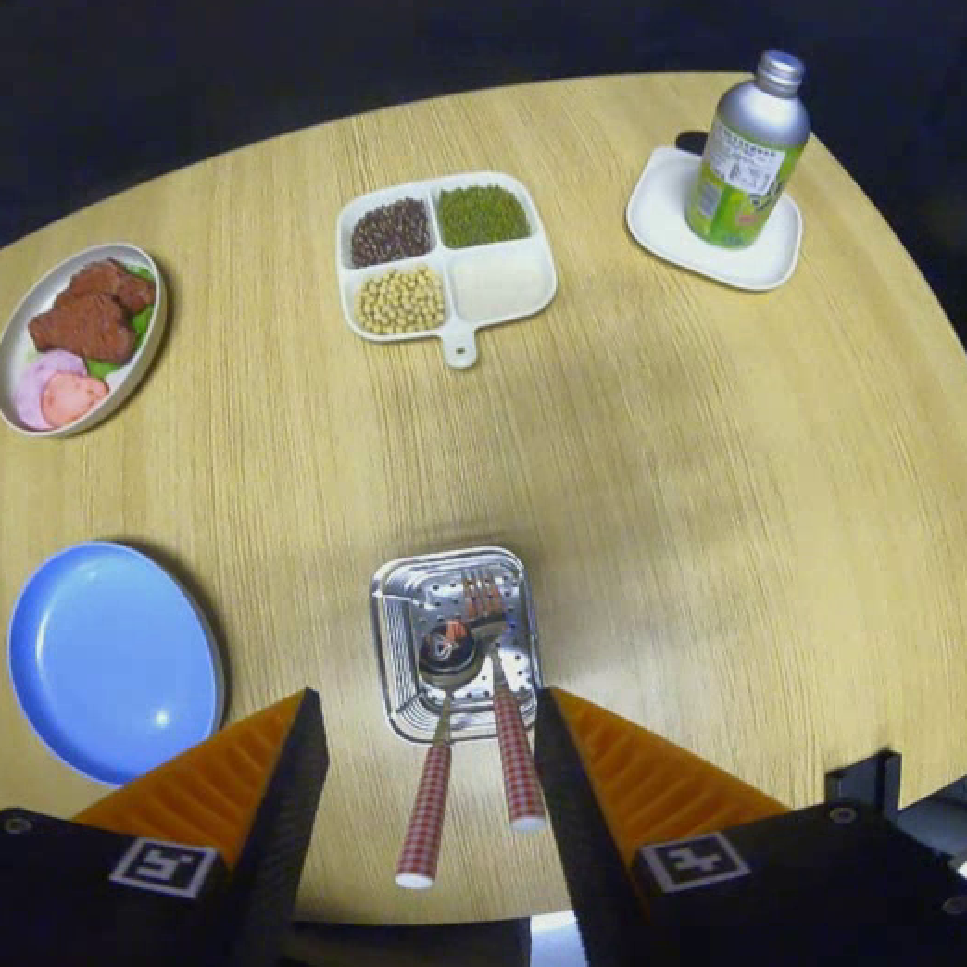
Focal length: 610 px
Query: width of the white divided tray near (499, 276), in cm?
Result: 15.5 cm
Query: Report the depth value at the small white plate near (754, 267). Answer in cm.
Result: 37.9 cm
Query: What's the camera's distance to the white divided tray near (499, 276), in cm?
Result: 40.9 cm
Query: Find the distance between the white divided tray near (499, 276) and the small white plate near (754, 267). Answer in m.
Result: 0.192 m
